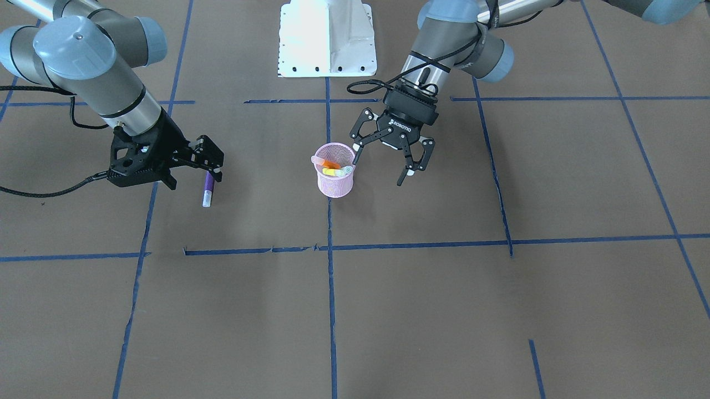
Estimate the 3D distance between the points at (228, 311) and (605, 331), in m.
0.77
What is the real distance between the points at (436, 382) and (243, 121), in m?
0.74
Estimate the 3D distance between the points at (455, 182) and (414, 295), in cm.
29.2
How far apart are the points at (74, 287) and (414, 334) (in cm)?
69.7
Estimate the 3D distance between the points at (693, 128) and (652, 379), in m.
0.68
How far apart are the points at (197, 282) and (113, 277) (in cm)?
17.1
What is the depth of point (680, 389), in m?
0.75
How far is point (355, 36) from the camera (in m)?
1.06
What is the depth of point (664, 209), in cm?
91.5
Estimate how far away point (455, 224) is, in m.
0.87
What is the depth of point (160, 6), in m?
1.11
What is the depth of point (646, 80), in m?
1.07
